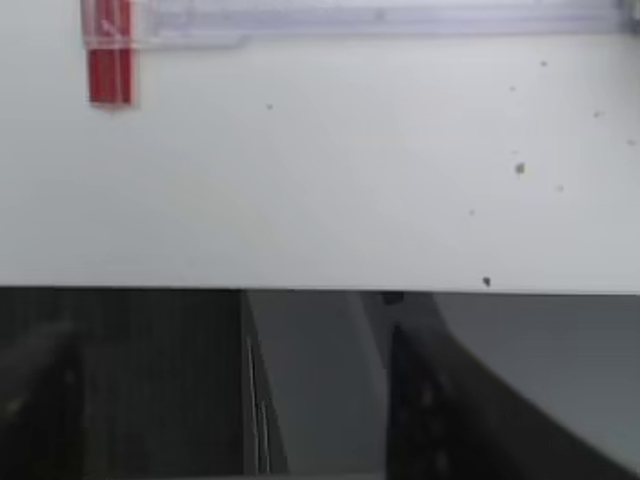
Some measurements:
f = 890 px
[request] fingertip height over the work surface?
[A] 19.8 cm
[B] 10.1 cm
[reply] [B]
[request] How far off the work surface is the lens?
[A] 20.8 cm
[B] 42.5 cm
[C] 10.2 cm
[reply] [A]
